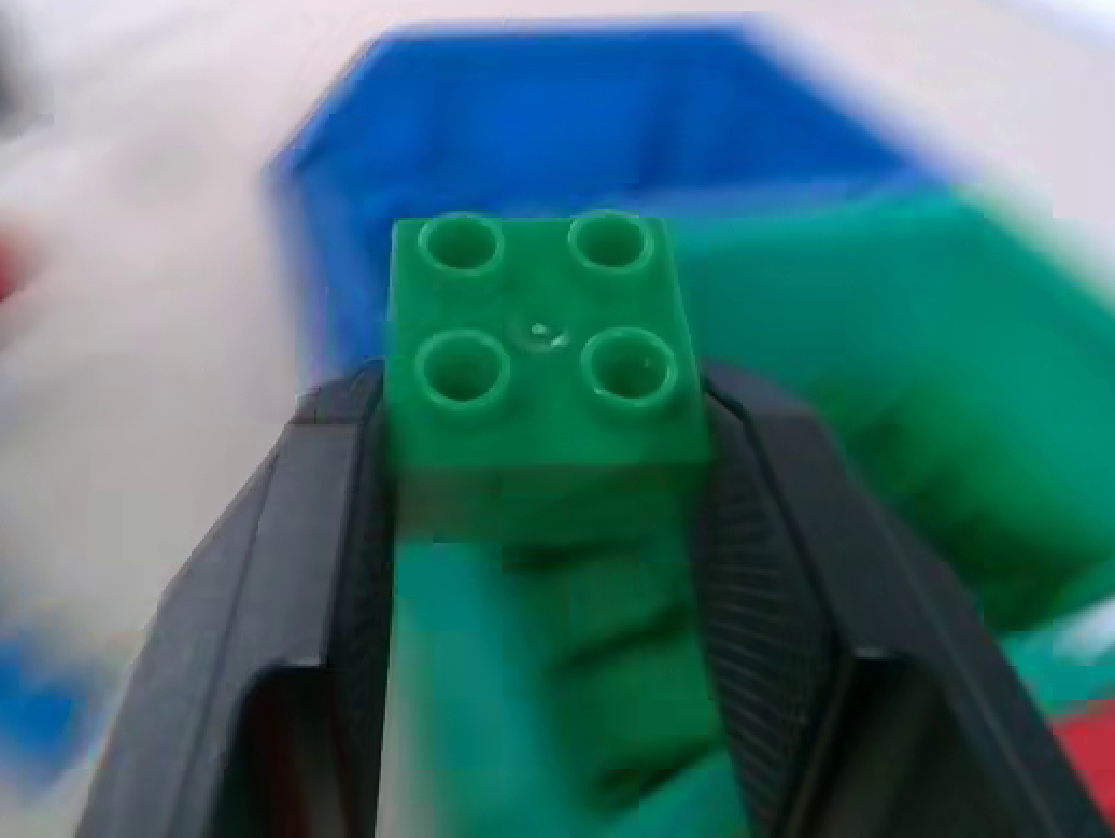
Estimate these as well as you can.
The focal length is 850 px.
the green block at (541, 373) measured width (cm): 3.1
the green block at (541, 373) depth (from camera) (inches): 3.4
